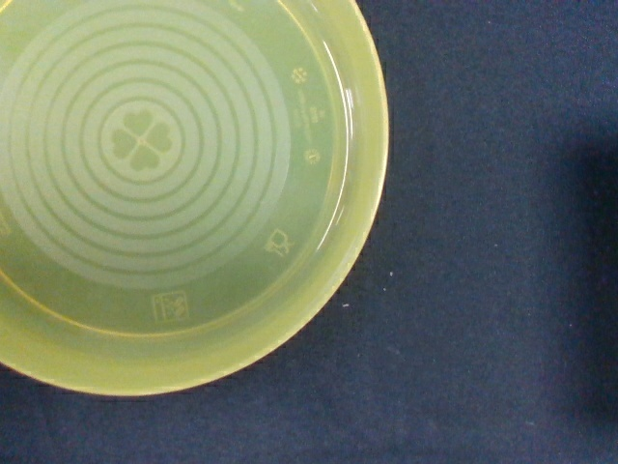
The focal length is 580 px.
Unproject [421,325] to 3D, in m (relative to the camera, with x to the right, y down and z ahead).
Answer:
(0.042, 0.035, 0.221)

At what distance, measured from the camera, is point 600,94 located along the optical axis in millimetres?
220

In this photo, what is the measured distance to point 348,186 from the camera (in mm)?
209

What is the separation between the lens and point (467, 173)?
0.221 meters

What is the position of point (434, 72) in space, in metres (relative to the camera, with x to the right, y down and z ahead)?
(0.047, -0.060, 0.221)

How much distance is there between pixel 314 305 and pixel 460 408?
7.2cm

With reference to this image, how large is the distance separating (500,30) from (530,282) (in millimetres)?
95

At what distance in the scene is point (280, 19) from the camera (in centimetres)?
21.8

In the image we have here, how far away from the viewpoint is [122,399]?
22.4 centimetres

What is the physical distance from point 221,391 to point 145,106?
111 millimetres

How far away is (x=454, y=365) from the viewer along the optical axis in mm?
221

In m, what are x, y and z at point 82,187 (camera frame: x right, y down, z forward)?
(-0.086, -0.017, 0.223)

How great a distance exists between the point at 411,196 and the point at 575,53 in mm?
80

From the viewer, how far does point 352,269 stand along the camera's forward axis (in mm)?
222

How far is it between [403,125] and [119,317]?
128 mm

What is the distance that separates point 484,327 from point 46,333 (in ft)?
0.531

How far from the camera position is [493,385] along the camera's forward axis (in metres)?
0.221

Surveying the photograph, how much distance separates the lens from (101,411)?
0.224m
